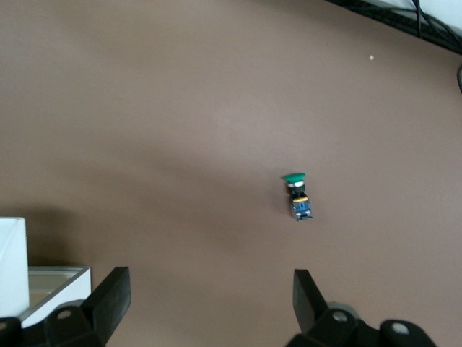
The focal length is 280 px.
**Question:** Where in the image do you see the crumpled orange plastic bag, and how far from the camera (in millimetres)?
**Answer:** I can't spot any crumpled orange plastic bag.

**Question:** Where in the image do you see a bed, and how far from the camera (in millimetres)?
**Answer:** I'd need a view that shows the bed, and this one doesn't.

**Question:** Can the camera see the green-capped button right now? True or false?
**Answer:** true

